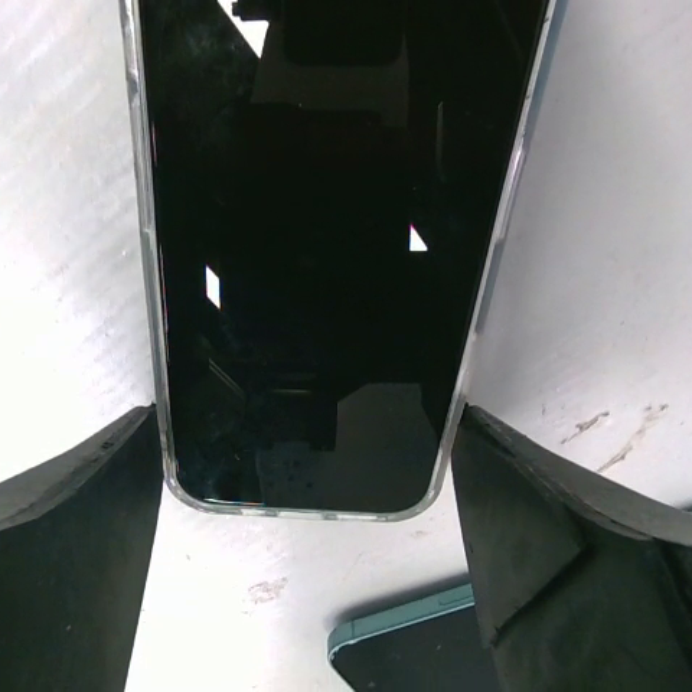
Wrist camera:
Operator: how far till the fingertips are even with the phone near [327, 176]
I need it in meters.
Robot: about 0.012 meters
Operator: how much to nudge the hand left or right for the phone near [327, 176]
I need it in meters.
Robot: right: 0.004 meters
